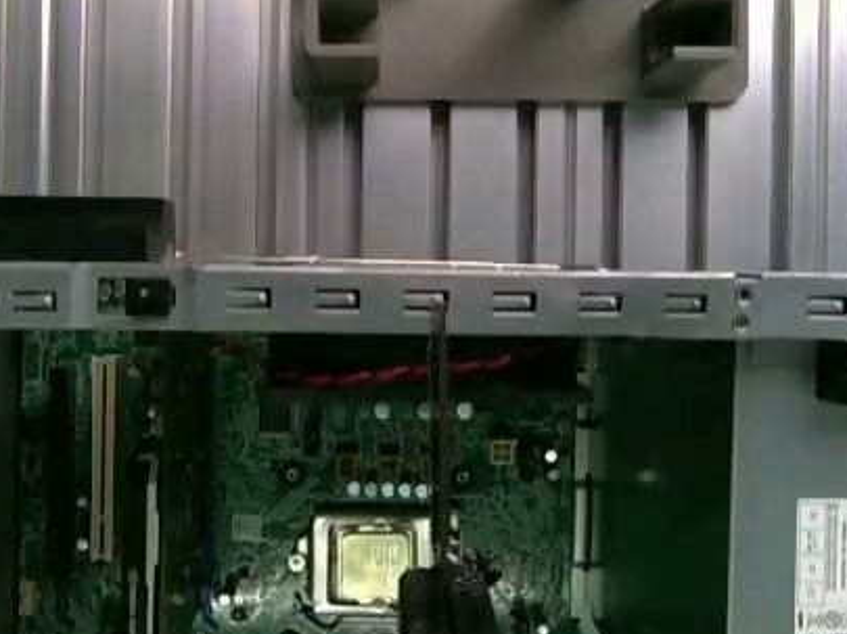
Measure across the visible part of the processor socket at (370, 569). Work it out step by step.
Actual span ≈ 4.6 cm
Edges: (370, 509), (370, 614)
Span in pixels = 614 - 509 = 105 px
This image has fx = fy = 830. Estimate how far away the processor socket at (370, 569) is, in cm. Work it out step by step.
Distance from the camera = focal length * actual span / span in pixels = 830 * 4.6 / 105 = 36.4 cm
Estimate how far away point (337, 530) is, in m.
0.360
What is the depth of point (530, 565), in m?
0.367
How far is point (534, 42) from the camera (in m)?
0.374
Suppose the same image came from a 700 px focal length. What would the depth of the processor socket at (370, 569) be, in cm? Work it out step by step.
Distance from the camera = focal length * actual span / span in pixels = 700 * 4.6 / 105 = 30.7 cm
